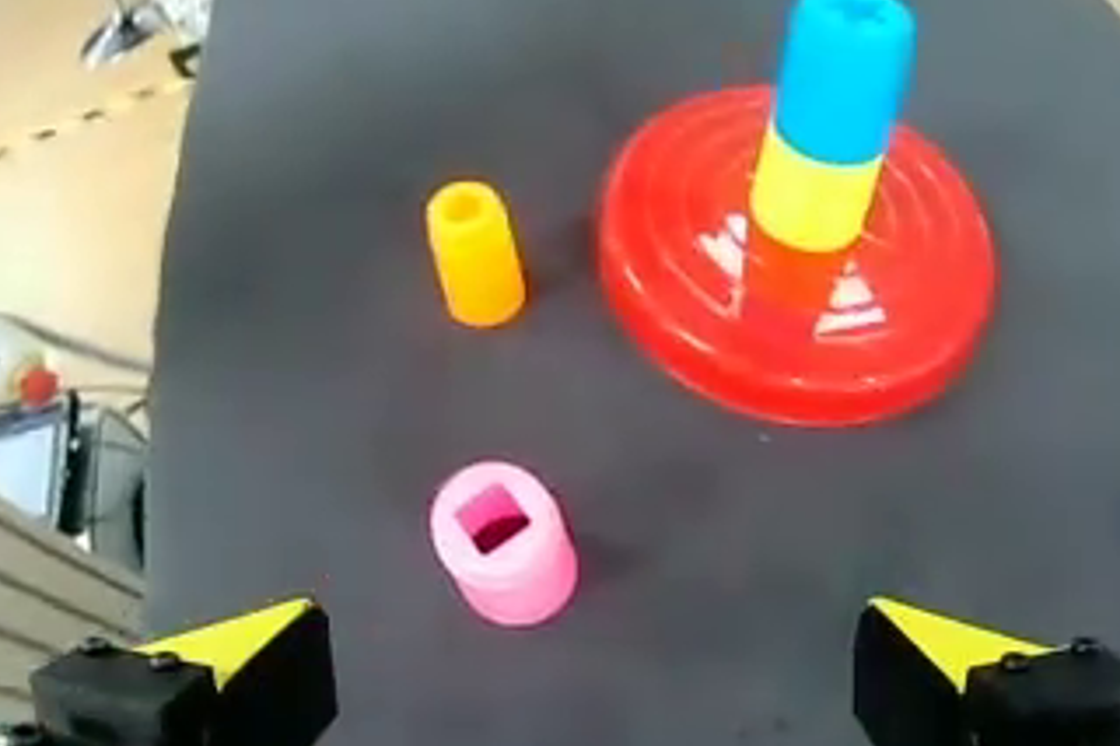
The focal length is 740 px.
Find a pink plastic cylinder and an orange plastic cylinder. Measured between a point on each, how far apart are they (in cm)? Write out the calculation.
Pink plastic cylinder: at (498, 520), depth ≈ 21.2 cm
Orange plastic cylinder: at (467, 218), depth ≈ 26.8 cm
Difference in the image plane ≈ 10.1 cm
Depth difference = 26.8 − 21.2 = 5.6 cm
Total distance = √(difference in the image plane² + depth difference²) = √(10.1² + 5.6²) = 11.5 cm
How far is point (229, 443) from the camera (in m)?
0.271
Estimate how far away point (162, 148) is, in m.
1.505
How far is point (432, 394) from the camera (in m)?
0.282
